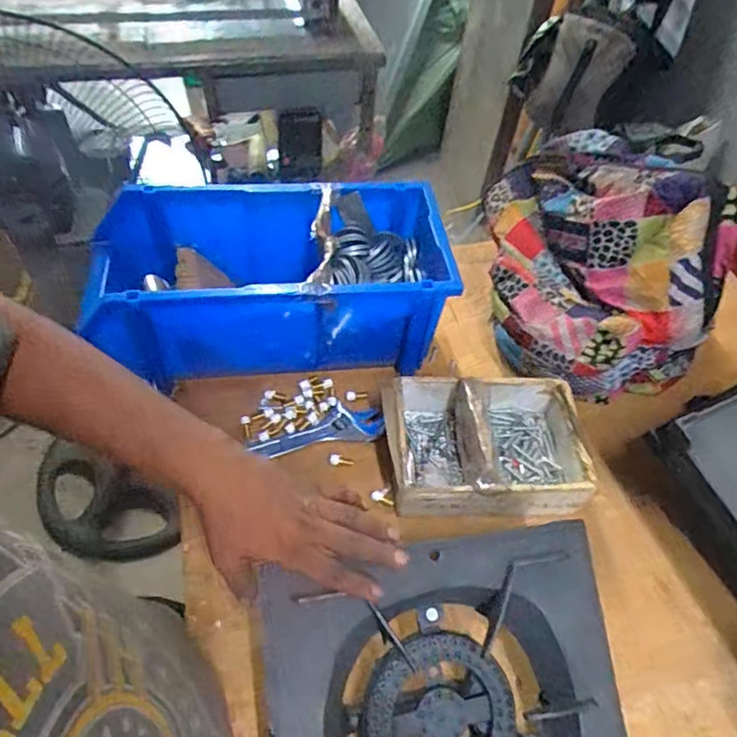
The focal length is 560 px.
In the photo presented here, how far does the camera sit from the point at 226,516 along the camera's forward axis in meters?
0.438

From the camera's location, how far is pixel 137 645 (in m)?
0.318

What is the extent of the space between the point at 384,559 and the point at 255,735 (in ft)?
0.751

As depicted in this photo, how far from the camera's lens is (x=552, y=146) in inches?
30.58

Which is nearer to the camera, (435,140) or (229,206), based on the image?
(229,206)

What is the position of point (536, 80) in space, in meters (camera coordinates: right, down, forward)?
(0.409, -0.701, 1.341)

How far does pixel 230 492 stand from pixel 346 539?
0.100m

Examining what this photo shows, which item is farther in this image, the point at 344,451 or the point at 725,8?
the point at 725,8

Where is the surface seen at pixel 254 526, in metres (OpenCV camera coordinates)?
(-0.089, 0.122, 0.434)

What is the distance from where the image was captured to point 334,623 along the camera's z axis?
44.9cm

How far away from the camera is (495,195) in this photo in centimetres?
78.4

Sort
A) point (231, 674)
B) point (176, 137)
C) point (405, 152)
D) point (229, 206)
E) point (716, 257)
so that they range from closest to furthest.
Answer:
point (231, 674) → point (716, 257) → point (229, 206) → point (176, 137) → point (405, 152)

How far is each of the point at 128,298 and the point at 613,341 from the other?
1.784ft

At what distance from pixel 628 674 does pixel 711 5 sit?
4.301 feet

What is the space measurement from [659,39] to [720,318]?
27.72 inches

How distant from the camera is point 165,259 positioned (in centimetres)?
76.2

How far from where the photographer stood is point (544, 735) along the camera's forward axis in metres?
0.497

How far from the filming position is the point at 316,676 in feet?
1.421

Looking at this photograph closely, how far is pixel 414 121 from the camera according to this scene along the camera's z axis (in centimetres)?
238.8

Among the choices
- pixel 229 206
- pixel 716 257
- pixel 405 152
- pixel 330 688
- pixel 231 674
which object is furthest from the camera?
pixel 405 152

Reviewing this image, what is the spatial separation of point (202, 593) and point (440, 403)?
34.6cm

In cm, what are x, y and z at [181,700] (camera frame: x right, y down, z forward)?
(-11.3, 20.1, 34.0)

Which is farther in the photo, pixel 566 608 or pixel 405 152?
pixel 405 152
